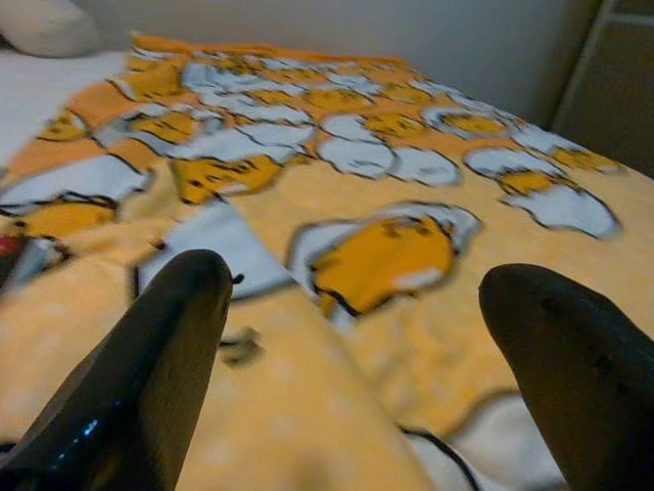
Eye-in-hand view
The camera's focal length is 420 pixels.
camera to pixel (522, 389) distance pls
90 millimeters
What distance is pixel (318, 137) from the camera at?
621 millimeters
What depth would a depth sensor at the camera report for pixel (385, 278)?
324 millimeters
